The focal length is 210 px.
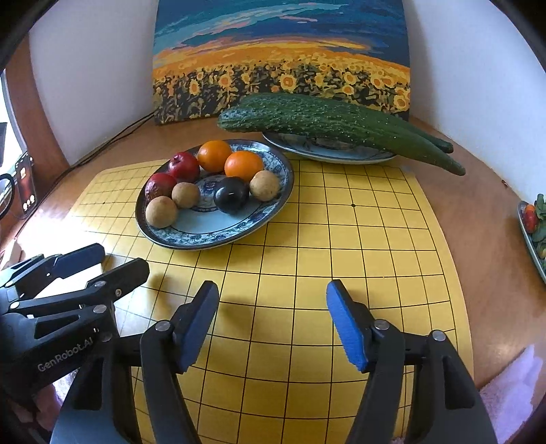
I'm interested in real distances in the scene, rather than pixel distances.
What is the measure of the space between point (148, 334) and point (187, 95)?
405mm

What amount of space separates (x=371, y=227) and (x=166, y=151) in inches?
11.33

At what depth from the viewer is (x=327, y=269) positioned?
136mm

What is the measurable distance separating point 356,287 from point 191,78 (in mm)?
418

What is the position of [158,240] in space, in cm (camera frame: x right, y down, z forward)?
(-8.6, 0.8, 13.9)

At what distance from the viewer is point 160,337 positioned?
0.062 m

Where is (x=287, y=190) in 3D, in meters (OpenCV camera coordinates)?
(0.011, -0.031, 0.163)

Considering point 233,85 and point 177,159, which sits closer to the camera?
point 177,159

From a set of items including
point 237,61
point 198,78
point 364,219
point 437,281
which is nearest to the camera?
point 437,281

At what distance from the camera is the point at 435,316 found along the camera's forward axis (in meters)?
0.104

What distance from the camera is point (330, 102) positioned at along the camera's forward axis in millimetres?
197

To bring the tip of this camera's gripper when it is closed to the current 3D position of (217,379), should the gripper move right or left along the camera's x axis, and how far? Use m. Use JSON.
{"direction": "left", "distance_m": 0.033}

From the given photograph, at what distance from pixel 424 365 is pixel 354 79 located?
37.8cm

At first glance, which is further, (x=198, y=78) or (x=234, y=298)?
(x=198, y=78)

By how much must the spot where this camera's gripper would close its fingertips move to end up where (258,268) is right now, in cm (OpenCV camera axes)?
(-1.1, -1.0, 1.0)

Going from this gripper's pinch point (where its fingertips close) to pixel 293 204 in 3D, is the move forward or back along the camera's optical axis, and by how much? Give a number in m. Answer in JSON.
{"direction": "forward", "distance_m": 0.046}

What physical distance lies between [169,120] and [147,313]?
14.94 inches

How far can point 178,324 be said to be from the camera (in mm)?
71

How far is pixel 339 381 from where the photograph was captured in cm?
9.0

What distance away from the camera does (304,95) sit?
21.4 cm

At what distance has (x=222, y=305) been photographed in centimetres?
12.4

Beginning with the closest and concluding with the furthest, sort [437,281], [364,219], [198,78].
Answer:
[437,281], [364,219], [198,78]

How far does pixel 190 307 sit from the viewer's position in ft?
0.273

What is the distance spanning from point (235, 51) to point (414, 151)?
32.7cm

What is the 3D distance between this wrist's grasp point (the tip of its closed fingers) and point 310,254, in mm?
34

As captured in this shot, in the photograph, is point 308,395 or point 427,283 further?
point 427,283

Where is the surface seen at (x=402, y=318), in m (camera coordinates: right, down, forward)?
(0.084, 0.058, 0.108)
